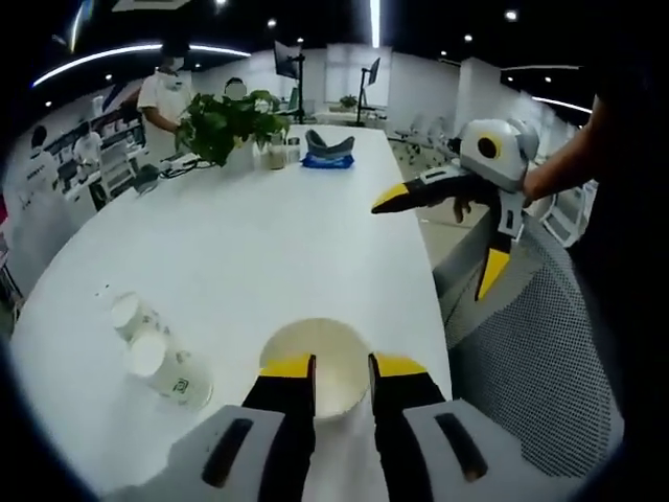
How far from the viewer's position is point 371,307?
11.38 inches

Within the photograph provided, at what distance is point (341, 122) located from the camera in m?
3.27

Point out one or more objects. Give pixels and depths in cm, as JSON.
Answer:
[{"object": "white table", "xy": [273, 240], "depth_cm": 39.4}, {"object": "potted plant", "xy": [225, 115], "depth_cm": 50.8}]

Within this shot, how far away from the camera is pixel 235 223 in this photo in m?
0.43

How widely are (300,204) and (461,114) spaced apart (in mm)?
5038

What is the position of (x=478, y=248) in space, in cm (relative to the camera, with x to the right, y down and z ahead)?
(20.8, -0.3, 28.6)

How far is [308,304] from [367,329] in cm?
8.4

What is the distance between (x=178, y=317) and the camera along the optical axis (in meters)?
0.24

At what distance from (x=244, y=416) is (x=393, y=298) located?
0.28 metres

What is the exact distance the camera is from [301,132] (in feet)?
4.45

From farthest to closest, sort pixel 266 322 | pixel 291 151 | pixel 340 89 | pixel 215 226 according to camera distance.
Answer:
pixel 340 89 → pixel 291 151 → pixel 215 226 → pixel 266 322

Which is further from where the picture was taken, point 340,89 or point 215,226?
point 340,89

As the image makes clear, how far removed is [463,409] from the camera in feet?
0.17

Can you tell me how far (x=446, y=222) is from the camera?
214.7 centimetres

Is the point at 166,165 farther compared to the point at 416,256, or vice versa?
the point at 166,165

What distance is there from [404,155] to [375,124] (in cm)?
144.0

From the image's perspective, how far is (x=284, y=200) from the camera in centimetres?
52.1

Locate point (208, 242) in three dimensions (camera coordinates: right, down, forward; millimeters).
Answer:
(-257, -16, 380)
